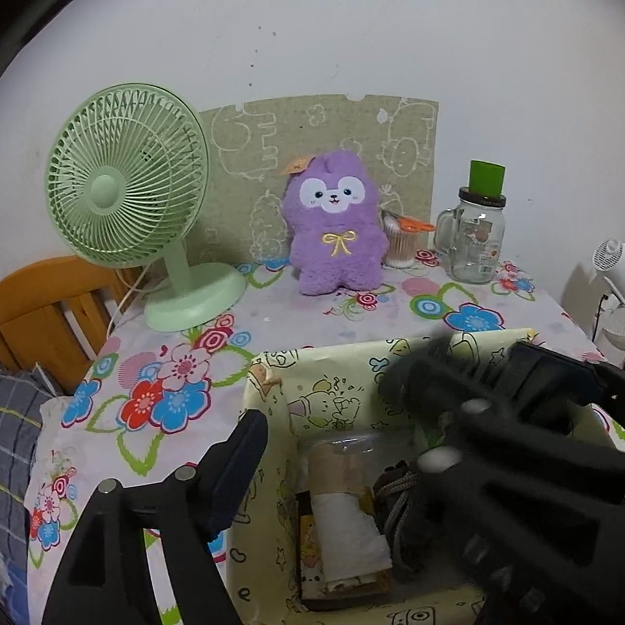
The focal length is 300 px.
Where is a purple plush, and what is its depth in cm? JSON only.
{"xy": [334, 230], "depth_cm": 36.6}
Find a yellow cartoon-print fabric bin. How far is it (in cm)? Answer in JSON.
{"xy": [276, 384], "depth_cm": 17.3}
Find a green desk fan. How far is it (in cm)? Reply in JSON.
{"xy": [128, 193], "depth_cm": 19.4}
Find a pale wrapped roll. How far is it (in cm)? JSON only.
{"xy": [345, 509], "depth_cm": 13.9}
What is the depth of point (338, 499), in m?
0.14
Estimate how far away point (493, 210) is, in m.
0.36
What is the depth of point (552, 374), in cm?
10.7
